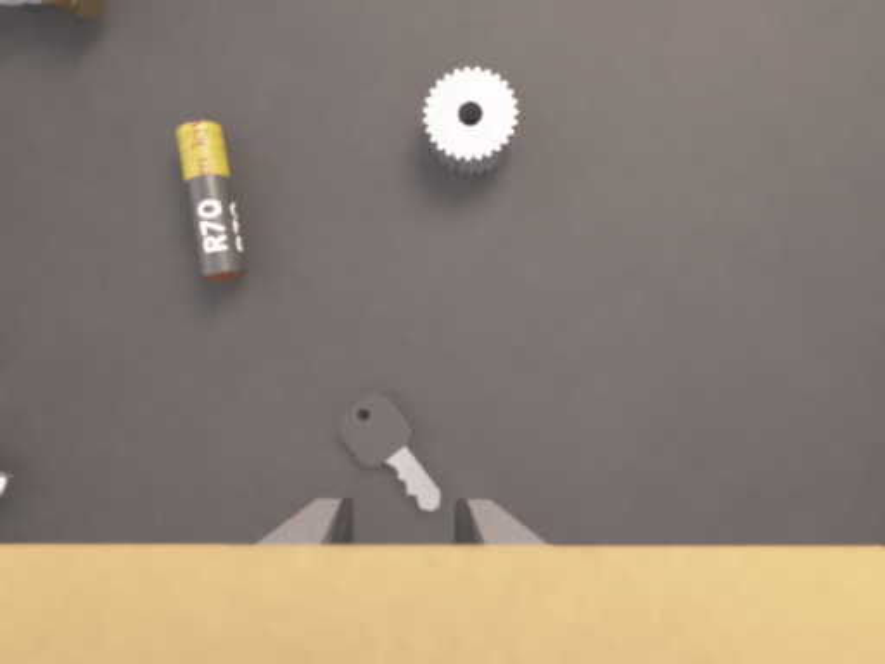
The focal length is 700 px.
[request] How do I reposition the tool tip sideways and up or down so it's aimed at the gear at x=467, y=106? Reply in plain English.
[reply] Move the gripper 2.0 centimetres right and 10.6 centimetres up.
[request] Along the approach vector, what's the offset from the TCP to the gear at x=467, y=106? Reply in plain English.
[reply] Looks like 7.9 centimetres.
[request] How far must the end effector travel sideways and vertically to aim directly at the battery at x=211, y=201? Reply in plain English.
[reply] Slide 6.1 centimetres left and 7.7 centimetres up.
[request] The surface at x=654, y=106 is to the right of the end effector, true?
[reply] Yep.
